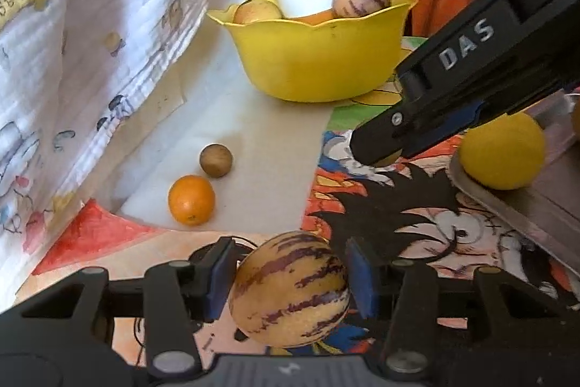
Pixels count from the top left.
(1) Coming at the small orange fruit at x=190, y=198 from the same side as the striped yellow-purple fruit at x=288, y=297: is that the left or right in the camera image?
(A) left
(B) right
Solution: B
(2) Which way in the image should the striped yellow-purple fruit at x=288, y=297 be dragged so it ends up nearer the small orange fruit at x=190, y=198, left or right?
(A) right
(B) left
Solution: B
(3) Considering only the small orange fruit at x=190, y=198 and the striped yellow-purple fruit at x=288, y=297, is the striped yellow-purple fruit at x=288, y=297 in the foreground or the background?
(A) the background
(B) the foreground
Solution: B
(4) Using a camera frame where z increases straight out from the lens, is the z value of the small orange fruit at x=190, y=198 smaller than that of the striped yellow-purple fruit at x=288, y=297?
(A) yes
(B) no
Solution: B
